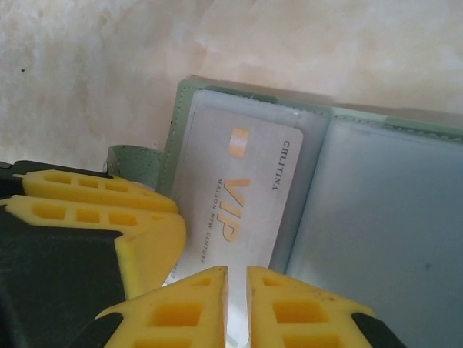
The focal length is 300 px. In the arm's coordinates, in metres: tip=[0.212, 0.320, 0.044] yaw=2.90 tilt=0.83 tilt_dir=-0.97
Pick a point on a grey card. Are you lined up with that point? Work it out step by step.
Grey card: at (234, 170)
Going straight down, the gripper lands at: (274, 266)
Error right in the picture ≈ -0.016 m
Error up in the picture ≈ 0.035 m
Picture right, in the arm's axes = (cos(yaw), sin(yaw)) = (cos(2.90), sin(2.90)) = (-0.971, 0.239)
Picture up, in the arm's axes = (-sin(yaw), cos(yaw)) = (-0.239, -0.971)
Move = error right · picture right + error up · picture up = -0.016 · (-0.971, 0.239) + 0.035 · (-0.239, -0.971) = (0.007, -0.038) m
New position = tip + move = (0.212, 0.320) + (0.007, -0.038) = (0.219, 0.282) m
Distance to move = √(0.007² + (-0.038)²) = 0.039 m
Lined up (within 0.02 m)? 0.039 ≥ 0.02, so no
